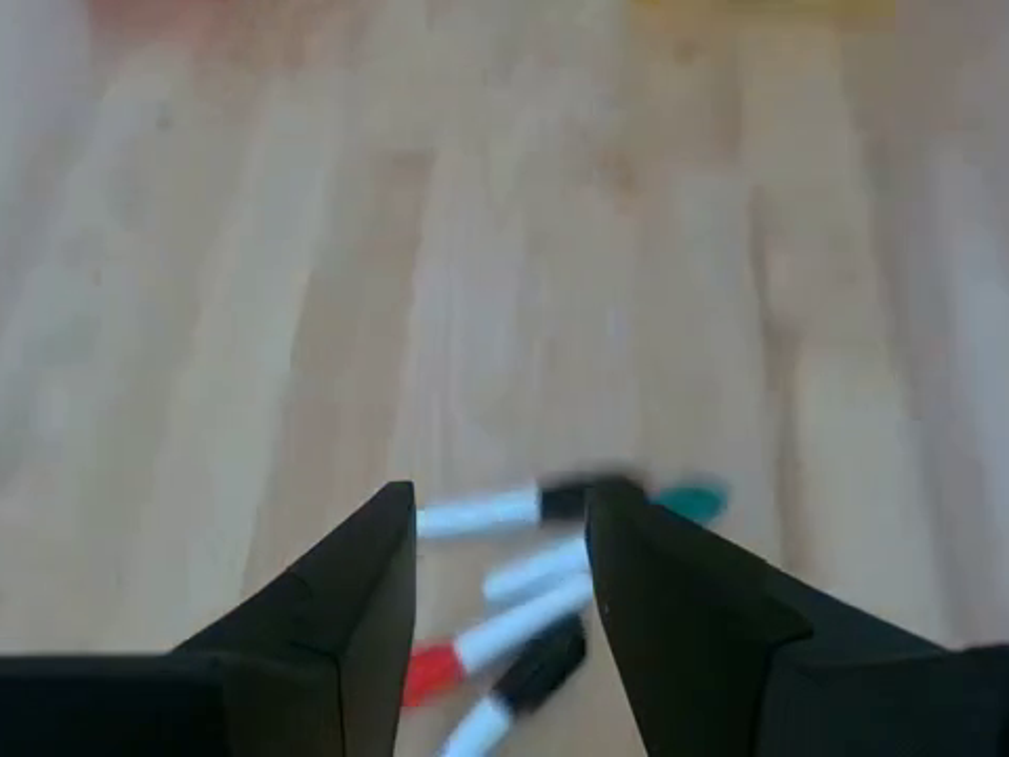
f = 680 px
Input: How far back from the lens is the black cap at (547, 661)? Use centimeters.
Output: 21.9
Input: What is the maximum extent of the black cap at (547, 661)? Use centimeters.
Output: 3.6
Input: Width across the black cap at (547, 661), please. Use centimeters.
Output: 1.6
